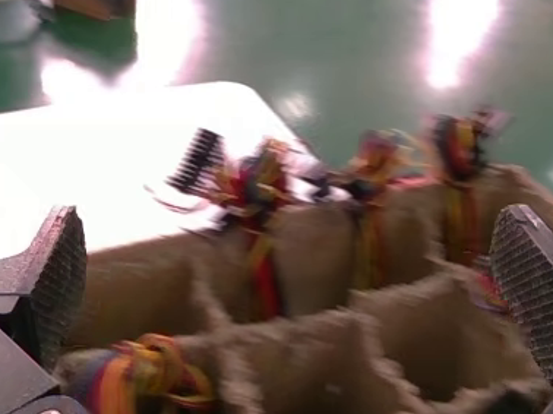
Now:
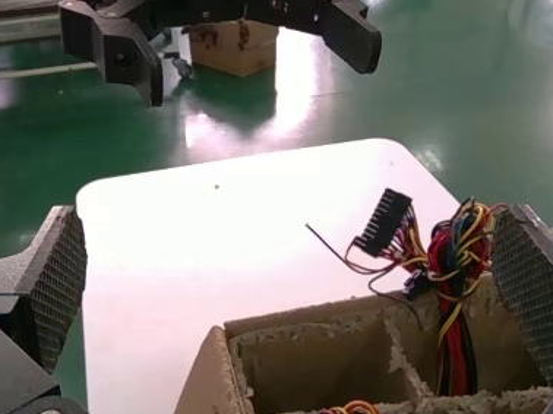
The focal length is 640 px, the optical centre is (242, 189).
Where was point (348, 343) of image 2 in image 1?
[158, 280]
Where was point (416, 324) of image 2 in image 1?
[225, 258]
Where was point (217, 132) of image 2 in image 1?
[76, 77]
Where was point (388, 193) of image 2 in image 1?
[202, 133]
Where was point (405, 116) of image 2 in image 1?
[268, 62]
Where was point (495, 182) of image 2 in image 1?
[351, 126]
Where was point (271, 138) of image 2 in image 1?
[130, 83]
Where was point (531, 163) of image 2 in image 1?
[385, 108]
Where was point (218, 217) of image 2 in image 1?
[59, 162]
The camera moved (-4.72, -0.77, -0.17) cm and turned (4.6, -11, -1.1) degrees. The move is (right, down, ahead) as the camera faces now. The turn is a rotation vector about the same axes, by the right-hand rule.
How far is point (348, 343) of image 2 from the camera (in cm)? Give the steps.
Match in image 1: (158, 280)
Lens distortion: small
With the camera's turn undone = (158, 280) rotated by (-4.6, 11, 1.1) degrees = (279, 332)
Disparity in x = 279 - 348 = -69 px
Pixels from centre = 279 - 242 = 37 px
Depth = (focal length * move right - pixels from centre * move ahead) / disparity = (640 * (-4.72) - 37 * (-0.17)) / (-69) = (-3020.8 - (-6.29)) / (-69) = -3014.51 / (-69) = 43.7 cm
